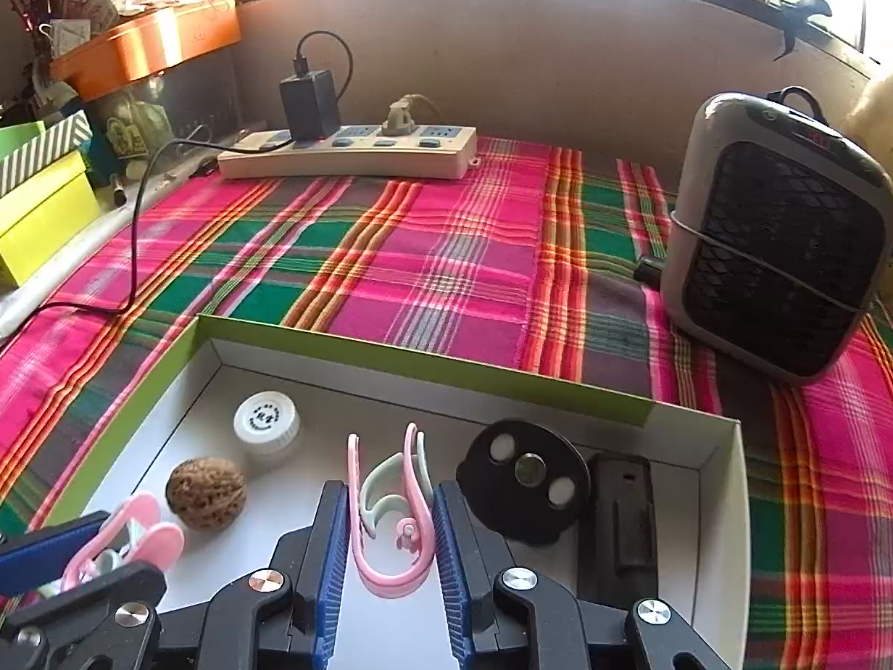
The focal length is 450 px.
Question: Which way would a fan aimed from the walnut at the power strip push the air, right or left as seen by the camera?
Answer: right

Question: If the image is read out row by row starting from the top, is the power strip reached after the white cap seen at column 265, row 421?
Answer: no

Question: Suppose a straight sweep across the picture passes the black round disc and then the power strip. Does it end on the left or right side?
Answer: left

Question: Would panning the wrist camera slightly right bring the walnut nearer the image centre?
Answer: no

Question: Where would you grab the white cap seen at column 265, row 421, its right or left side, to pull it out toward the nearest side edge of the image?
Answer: left

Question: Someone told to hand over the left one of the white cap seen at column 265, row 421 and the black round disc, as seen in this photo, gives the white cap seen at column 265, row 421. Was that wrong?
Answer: no

